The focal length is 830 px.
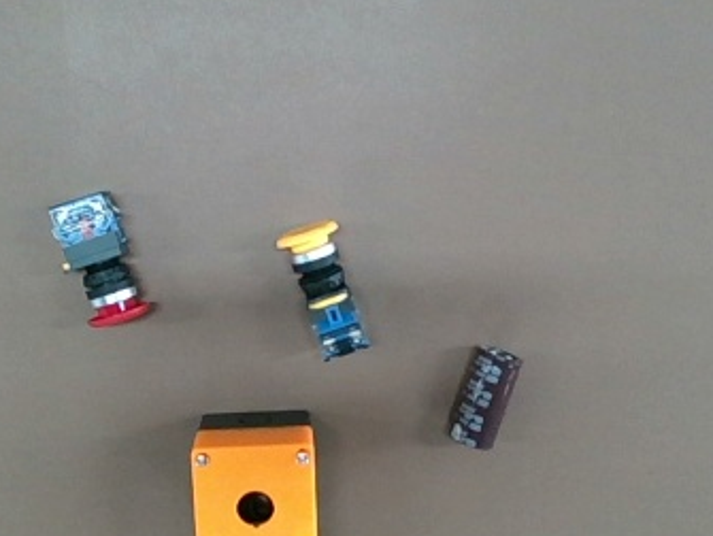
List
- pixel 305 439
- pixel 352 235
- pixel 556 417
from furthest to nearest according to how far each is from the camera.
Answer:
pixel 556 417 → pixel 352 235 → pixel 305 439

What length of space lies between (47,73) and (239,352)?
0.678 ft

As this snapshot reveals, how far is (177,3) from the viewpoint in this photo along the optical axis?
0.488 meters

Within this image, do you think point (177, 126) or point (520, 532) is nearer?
point (177, 126)

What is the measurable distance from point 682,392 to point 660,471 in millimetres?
58

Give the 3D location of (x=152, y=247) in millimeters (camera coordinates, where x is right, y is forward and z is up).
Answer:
(-128, 512, 13)

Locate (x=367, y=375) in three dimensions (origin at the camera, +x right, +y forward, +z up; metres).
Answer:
(0.007, 0.539, -0.071)

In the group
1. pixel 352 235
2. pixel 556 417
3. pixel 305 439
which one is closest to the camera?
pixel 305 439

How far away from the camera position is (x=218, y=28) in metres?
0.493

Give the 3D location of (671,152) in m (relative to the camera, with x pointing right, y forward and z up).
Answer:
(0.200, 0.531, 0.073)

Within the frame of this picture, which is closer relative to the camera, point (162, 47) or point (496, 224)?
point (162, 47)

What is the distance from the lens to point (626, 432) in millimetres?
562

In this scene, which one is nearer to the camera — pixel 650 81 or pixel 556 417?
pixel 650 81

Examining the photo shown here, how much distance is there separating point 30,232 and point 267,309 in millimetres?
154

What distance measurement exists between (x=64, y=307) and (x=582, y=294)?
0.332 meters

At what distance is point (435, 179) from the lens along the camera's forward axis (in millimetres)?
521

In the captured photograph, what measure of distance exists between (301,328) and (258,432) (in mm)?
73

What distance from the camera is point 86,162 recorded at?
49.9 cm

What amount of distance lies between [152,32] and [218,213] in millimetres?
114

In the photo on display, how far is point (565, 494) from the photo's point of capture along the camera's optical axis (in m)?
0.566

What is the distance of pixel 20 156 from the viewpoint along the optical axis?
49.5 cm

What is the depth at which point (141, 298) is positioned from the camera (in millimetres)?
517

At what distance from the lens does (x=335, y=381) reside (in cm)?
53.8
